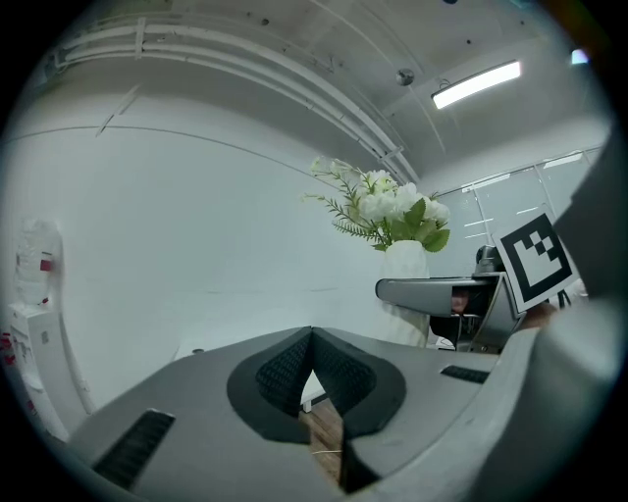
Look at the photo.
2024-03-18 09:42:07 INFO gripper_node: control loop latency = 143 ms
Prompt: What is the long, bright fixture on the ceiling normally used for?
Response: Lighting the room

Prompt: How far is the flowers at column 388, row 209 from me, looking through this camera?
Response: Estimated at 0.6 ft.

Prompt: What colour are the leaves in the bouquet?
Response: The leaves are green.

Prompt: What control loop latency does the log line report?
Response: 143 ms

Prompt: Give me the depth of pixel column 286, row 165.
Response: Roughly 4.5 ft.

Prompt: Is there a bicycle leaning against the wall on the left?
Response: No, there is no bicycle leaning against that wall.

